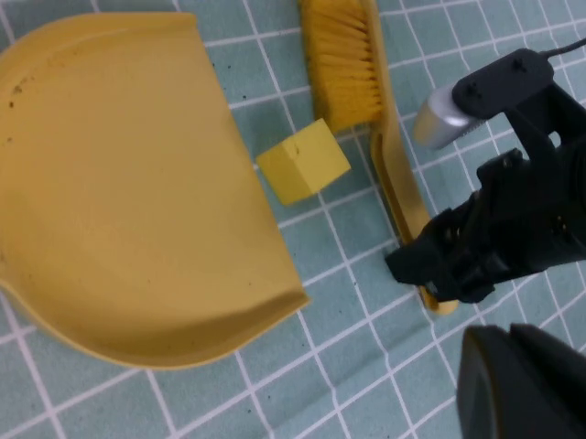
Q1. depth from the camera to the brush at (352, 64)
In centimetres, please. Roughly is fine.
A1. 38 centimeters

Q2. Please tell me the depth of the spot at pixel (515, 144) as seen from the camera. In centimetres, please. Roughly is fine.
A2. 48 centimeters

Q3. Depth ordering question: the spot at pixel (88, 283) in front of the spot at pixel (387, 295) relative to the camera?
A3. yes

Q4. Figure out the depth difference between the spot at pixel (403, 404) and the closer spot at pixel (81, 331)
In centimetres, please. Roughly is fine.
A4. 10 centimeters

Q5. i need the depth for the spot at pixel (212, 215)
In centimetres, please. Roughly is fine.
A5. 32 centimeters

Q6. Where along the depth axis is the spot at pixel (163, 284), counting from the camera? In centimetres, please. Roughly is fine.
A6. 29 centimeters

